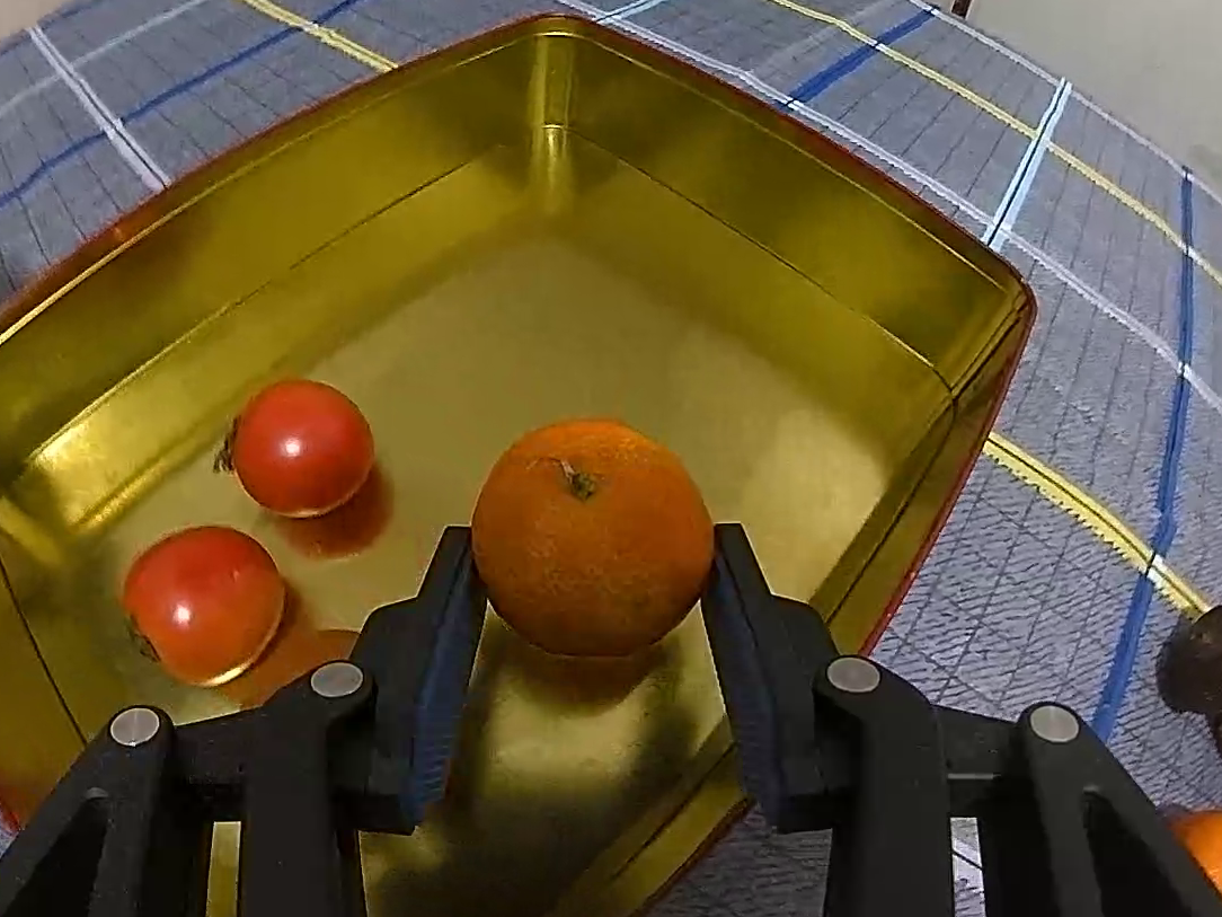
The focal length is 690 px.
Q1. Does the small orange fruit at (x=593, y=537) surpass 3 in in width? True or false?
A1. false

Q2. I want to know how far the small orange fruit at (x=593, y=537) is from the camera. [inches] A rough figure will do.
A2. 4 in

